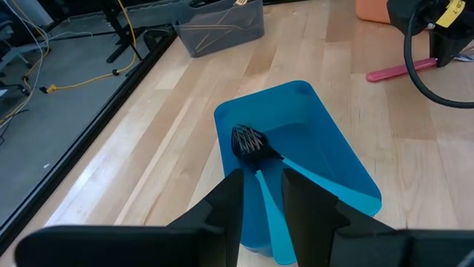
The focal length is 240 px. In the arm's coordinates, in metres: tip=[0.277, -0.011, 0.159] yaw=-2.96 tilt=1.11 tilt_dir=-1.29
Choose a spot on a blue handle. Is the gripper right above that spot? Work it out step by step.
Blue handle: pixel (280, 239)
Going straight down, the gripper lands at: (280, 252)
Error right in the picture ≈ 0.001 m
Error up in the picture ≈ 0.009 m
Picture right, in the arm's axes = (cos(yaw), sin(yaw)) = (cos(-2.96), sin(-2.96)) = (-0.984, -0.181)
Picture up, in the arm's axes = (-sin(yaw), cos(yaw)) = (0.181, -0.984)
Move = error right × picture right + error up × picture up = 0.001 × (-0.984, -0.181) + 0.009 × (0.181, -0.984) = (0.001, -0.009) m
Goal = tip + move = (0.277, -0.011) + (0.001, -0.009) = (0.278, -0.020) m
Distance to move = √(0.001² + (-0.009)²) = 0.009 m
Lined up (within 0.02 m)? 0.009 < 0.02, so yes
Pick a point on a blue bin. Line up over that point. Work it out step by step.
Blue bin: pixel (284, 110)
Going straight down, the gripper lands at: (280, 252)
Error right in the picture ≈ 0.025 m
Error up in the picture ≈ 0.192 m
Picture right, in the arm's axes = (cos(yaw), sin(yaw)) = (cos(-2.96), sin(-2.96)) = (-0.984, -0.181)
Picture up, in the arm's axes = (-sin(yaw), cos(yaw)) = (0.181, -0.984)
Move = error right × picture right + error up × picture up = 0.025 × (-0.984, -0.181) + 0.192 × (0.181, -0.984) = (0.010, -0.193) m
Goal = tip + move = (0.277, -0.011) + (0.010, -0.193) = (0.287, -0.204) m
Distance to move = √(0.010² + (-0.193)²) = 0.193 m
Lined up already (within 0.02 m)? 0.193 ≥ 0.02, so no
